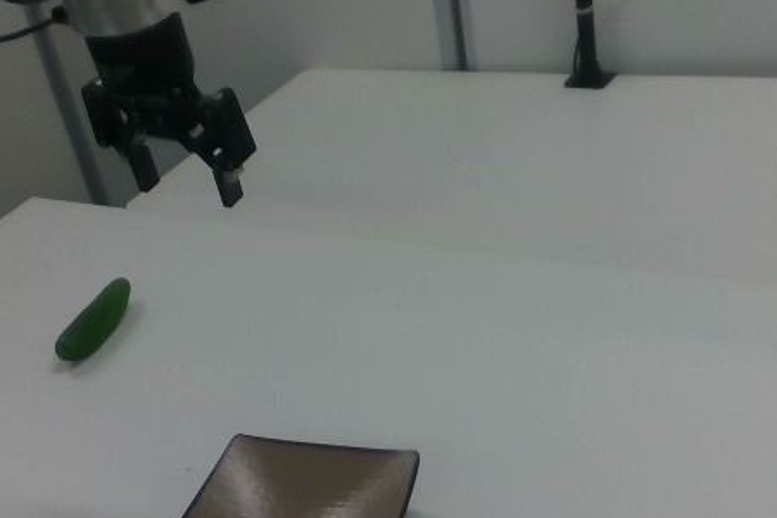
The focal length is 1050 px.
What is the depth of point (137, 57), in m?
0.789
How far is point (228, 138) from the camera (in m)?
0.826
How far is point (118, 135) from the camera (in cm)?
90.5
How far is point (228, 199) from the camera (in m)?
0.877
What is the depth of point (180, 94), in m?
0.822
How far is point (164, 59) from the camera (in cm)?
79.9
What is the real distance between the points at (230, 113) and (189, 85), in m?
0.039
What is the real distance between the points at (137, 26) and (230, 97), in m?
0.092
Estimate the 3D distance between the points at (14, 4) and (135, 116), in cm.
17.9
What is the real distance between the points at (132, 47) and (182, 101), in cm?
6.0
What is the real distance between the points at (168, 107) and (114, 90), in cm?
4.5
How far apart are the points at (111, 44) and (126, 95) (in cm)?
4.1
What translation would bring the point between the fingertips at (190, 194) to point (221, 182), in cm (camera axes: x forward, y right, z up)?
-4.6, 3.3, 0.6
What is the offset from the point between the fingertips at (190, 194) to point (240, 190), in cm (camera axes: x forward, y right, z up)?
-3.2, 4.7, 0.0
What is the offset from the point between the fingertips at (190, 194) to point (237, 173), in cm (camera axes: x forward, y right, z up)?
-4.1, 4.6, 1.3
